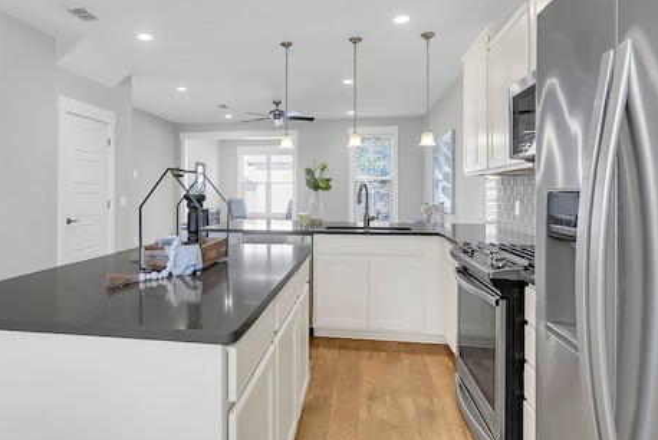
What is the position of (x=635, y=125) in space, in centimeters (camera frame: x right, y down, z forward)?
(52, -16, 78)

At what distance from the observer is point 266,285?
1520 mm

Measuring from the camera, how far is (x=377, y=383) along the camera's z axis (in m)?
2.91

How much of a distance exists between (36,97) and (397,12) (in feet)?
10.2

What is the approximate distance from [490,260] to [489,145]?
123 centimetres

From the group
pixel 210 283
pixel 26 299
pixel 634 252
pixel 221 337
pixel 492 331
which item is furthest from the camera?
pixel 492 331

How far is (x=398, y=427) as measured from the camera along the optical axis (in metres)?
2.39

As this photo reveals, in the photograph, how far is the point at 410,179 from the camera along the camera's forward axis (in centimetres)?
772

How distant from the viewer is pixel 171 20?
3200mm

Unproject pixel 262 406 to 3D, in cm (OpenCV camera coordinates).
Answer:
(-22, 59, 140)

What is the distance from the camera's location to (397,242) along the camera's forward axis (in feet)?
11.7

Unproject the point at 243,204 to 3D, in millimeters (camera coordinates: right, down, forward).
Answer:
(-1840, -334, 8986)

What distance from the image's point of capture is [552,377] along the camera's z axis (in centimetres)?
120

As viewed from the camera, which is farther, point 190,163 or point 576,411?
point 190,163

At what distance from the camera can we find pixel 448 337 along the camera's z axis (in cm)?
337

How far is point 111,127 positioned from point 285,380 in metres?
3.97

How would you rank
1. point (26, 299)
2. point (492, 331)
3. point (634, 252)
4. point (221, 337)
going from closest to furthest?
point (634, 252) → point (221, 337) → point (26, 299) → point (492, 331)

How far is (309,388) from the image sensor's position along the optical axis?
9.14 ft

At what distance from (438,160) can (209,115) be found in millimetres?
3906

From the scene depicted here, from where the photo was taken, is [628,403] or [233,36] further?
[233,36]

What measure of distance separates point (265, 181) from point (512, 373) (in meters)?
8.99

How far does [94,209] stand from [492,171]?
151 inches

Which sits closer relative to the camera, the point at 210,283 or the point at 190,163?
the point at 210,283
